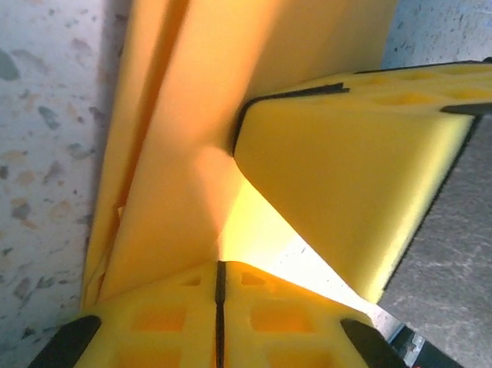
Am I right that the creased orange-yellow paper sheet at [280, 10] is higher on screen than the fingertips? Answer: Yes.
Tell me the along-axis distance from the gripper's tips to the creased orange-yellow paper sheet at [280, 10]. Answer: Approximately 10 millimeters.
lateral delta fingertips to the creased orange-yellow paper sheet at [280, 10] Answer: Roughly 12 millimeters to the right.
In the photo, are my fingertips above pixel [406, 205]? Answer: No.
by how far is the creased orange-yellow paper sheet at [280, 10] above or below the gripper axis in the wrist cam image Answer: Around 65 millimeters up, I think.
